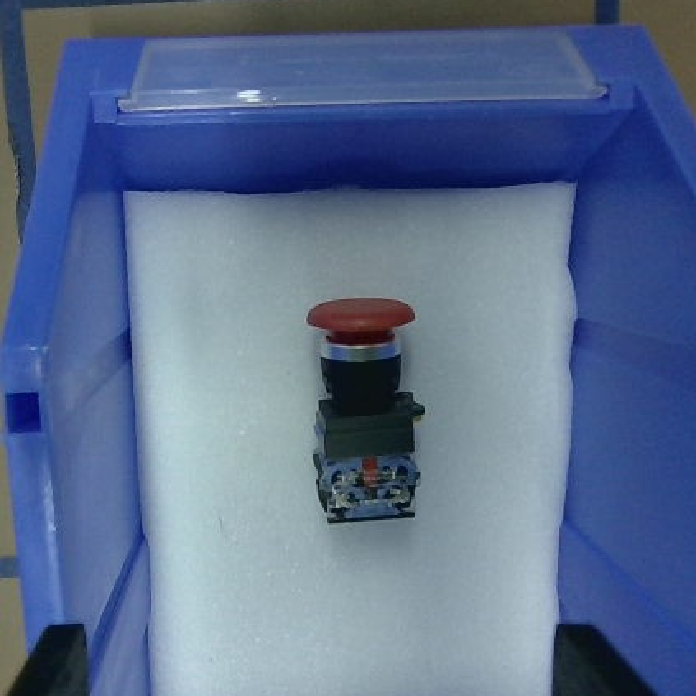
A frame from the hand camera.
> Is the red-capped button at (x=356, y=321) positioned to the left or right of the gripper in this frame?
From what I can see, right.
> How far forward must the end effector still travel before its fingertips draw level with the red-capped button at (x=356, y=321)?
Something like 0.114 m.
